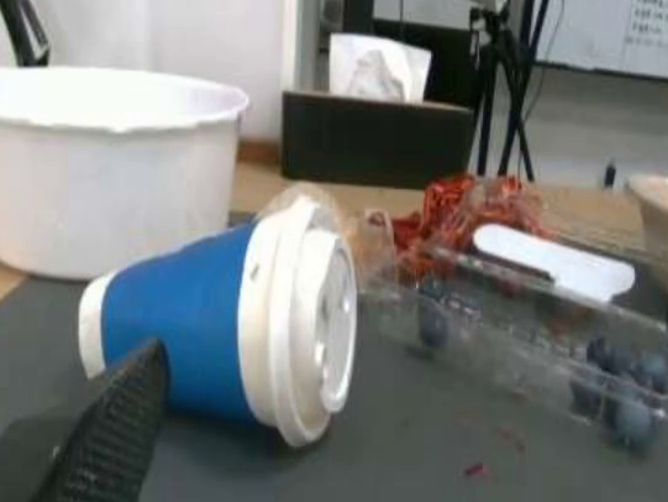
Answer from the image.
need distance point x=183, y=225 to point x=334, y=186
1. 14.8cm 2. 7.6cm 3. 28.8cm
3

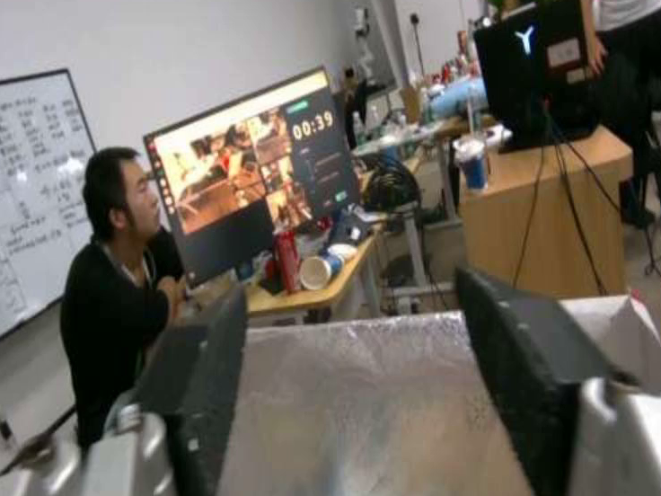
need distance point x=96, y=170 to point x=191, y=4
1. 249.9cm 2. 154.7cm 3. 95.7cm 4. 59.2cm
1

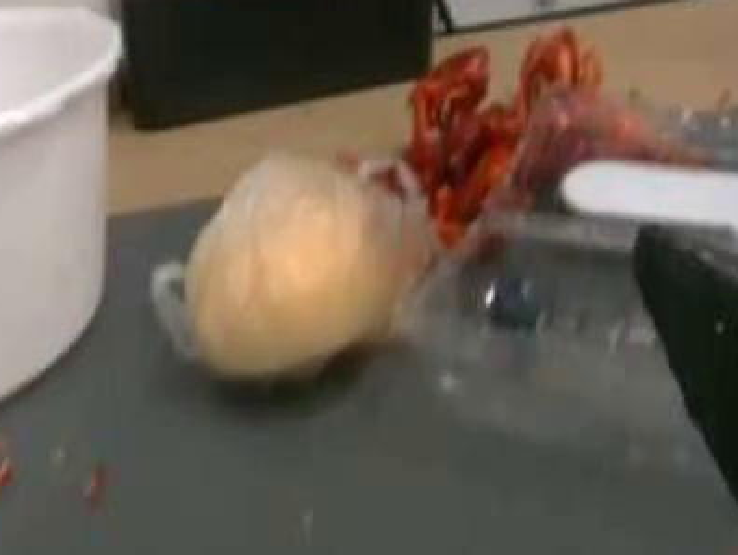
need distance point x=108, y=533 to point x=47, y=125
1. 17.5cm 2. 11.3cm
2

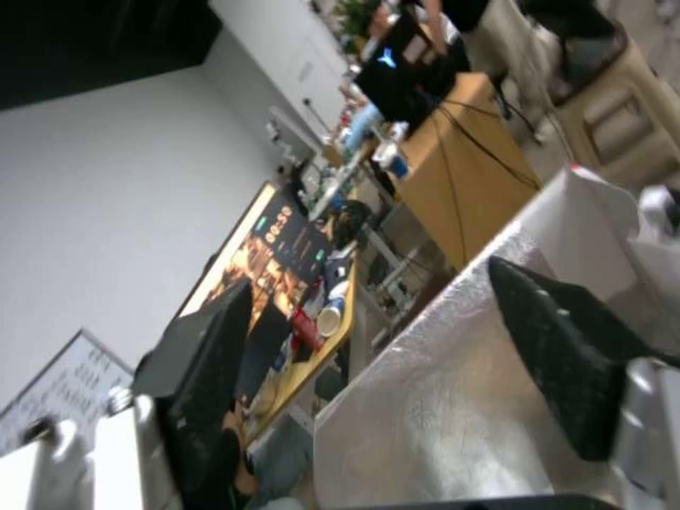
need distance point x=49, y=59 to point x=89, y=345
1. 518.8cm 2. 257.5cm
2

